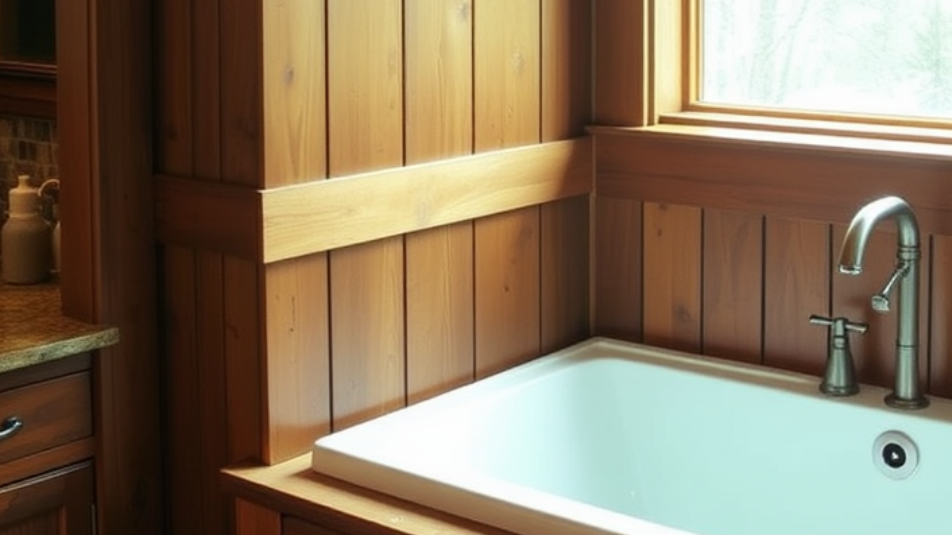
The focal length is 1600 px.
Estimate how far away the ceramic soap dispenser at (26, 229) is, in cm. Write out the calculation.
Edge pixels: (26, 175), (26, 285)
Actual span ≈ 19.6 cm
Apparent span = 285 - 175 = 110 px
Depth = focal length * actual span / apparent span = 1600 * 19.6 / 110 = 285.1 cm
